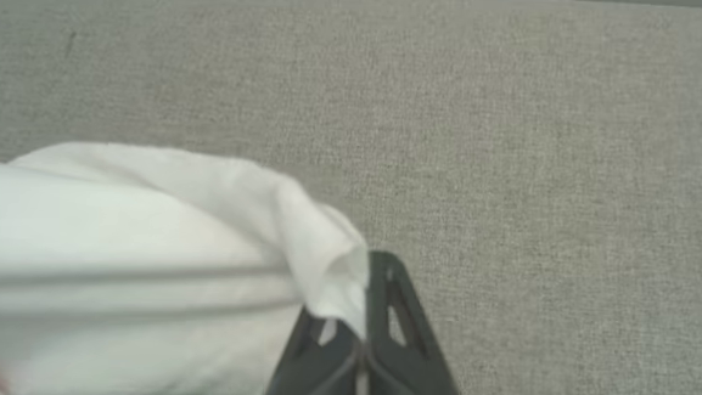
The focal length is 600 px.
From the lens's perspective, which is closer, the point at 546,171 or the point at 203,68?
the point at 546,171

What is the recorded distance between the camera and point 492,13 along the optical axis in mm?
324

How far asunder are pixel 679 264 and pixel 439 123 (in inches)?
4.60

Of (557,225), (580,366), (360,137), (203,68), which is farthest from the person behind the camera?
(203,68)

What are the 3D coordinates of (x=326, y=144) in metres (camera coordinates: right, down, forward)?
(-0.011, -0.024, 0.272)

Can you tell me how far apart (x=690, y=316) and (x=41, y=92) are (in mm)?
307

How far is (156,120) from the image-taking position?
0.279 m

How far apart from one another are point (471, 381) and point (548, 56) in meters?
0.171

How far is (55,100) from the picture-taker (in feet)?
0.944

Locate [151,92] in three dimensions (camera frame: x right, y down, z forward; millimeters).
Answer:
(-97, -51, 290)

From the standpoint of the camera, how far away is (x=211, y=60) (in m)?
0.302

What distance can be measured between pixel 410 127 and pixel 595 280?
0.339 feet

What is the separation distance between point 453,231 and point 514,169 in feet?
0.138

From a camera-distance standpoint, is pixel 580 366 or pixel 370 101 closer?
pixel 580 366

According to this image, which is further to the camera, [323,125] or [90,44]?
[90,44]

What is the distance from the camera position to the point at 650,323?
0.232 metres

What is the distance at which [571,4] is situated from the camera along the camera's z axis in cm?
33.4

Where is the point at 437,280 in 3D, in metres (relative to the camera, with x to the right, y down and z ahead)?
(0.035, 0.034, 0.240)

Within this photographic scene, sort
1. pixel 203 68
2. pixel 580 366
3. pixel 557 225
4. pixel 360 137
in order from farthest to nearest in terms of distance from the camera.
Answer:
pixel 203 68 → pixel 360 137 → pixel 557 225 → pixel 580 366

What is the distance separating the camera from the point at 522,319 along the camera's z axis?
232mm

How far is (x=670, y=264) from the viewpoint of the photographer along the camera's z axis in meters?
0.244

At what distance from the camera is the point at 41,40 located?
312mm
